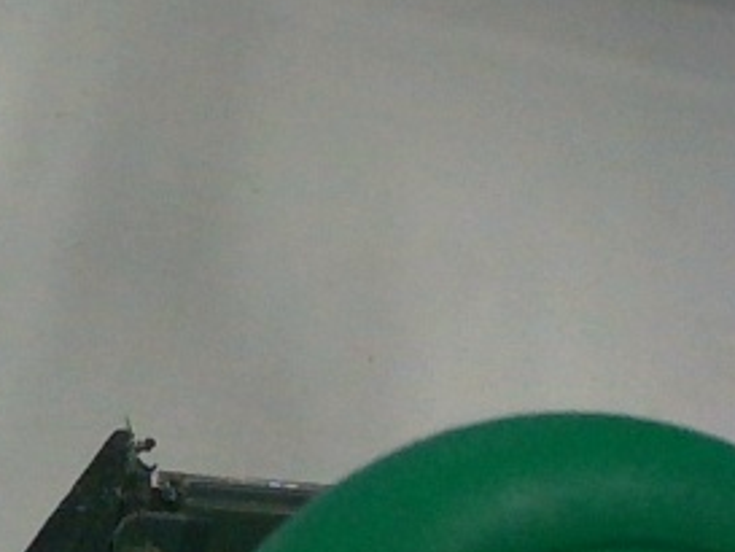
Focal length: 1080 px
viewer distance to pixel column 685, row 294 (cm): 33.0
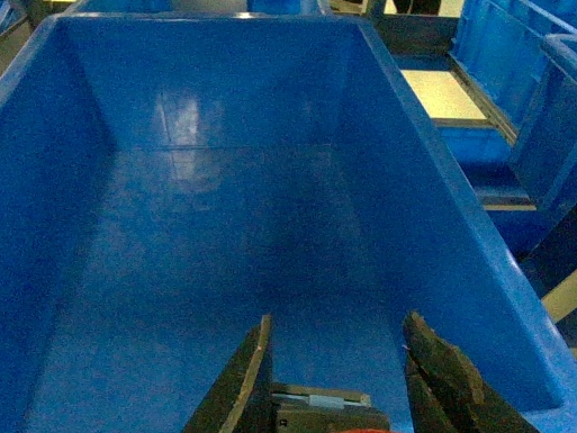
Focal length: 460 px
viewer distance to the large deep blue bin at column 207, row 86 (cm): 56.9
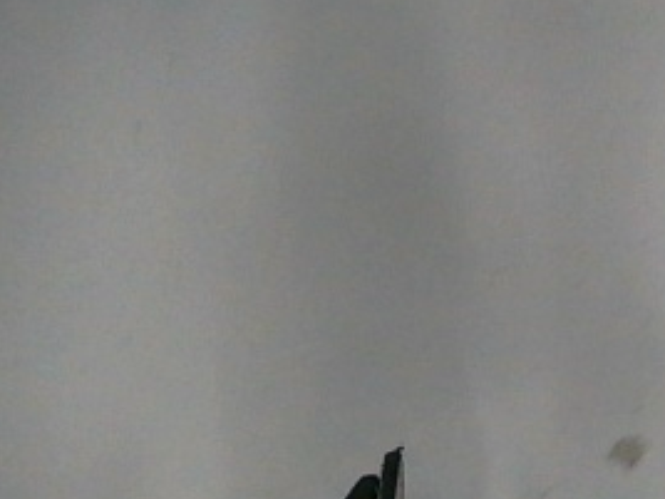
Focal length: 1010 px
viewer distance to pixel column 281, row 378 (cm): 16.4
